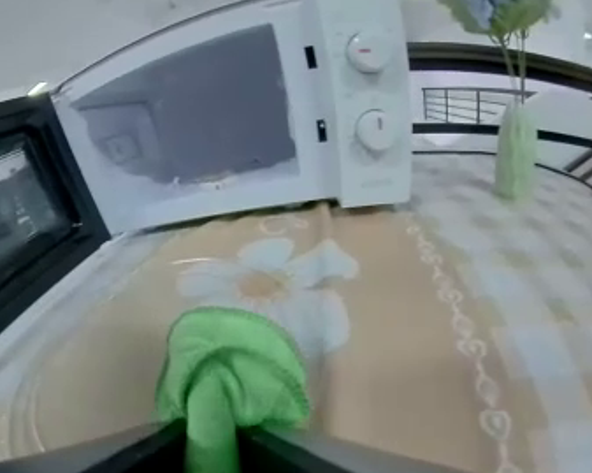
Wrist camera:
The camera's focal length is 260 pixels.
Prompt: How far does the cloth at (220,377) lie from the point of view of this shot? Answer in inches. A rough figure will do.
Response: 3 in

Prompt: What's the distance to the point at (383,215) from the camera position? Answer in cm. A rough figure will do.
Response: 34 cm

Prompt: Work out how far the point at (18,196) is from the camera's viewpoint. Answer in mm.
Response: 217 mm

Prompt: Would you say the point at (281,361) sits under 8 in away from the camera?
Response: yes

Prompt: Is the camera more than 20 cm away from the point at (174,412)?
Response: no

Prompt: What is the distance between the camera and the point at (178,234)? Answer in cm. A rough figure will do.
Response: 36 cm

